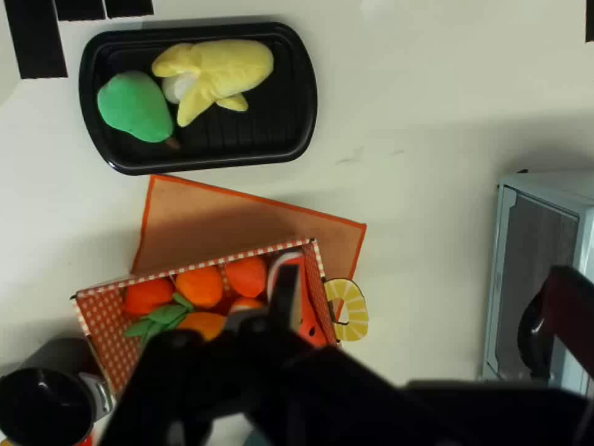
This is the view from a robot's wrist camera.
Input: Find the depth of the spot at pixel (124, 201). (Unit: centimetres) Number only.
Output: 57.7
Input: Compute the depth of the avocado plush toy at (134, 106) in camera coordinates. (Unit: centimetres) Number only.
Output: 49.4
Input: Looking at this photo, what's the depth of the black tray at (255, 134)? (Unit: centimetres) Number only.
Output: 55.1
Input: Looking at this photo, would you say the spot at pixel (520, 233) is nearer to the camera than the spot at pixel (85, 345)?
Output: yes
